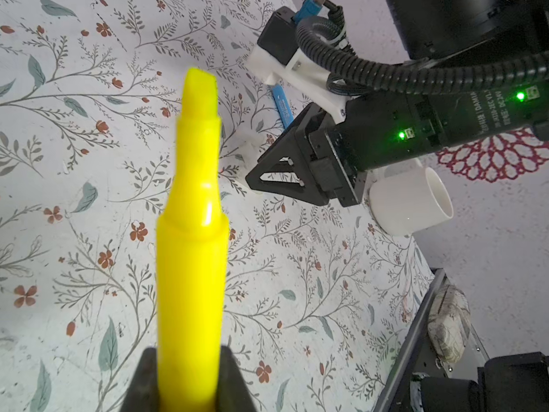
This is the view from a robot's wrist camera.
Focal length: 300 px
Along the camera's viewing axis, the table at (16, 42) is 18.7 cm out.
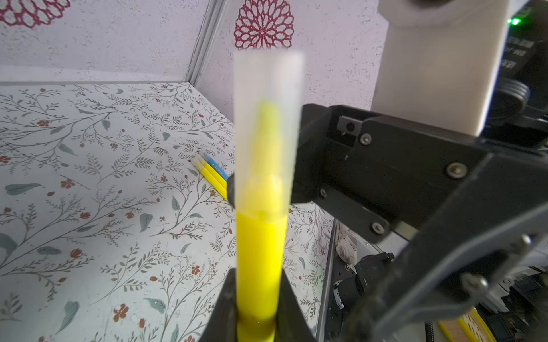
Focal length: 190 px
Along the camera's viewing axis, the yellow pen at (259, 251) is 5.8 cm out.
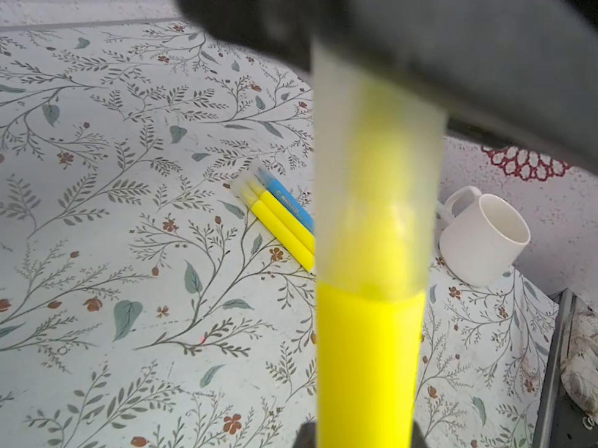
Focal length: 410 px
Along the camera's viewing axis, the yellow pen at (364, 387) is 5.7 cm out.
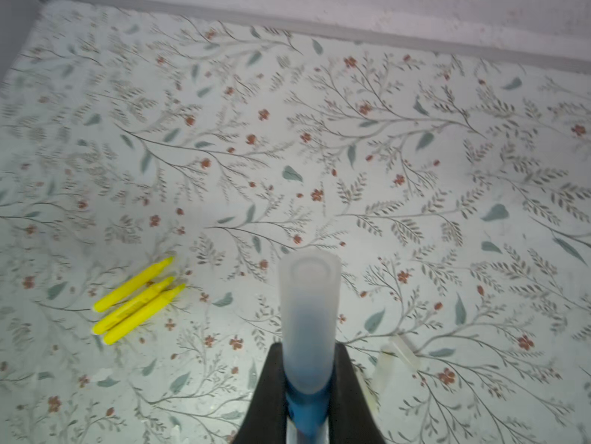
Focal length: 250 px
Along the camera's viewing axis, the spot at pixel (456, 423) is 26.4 cm out.
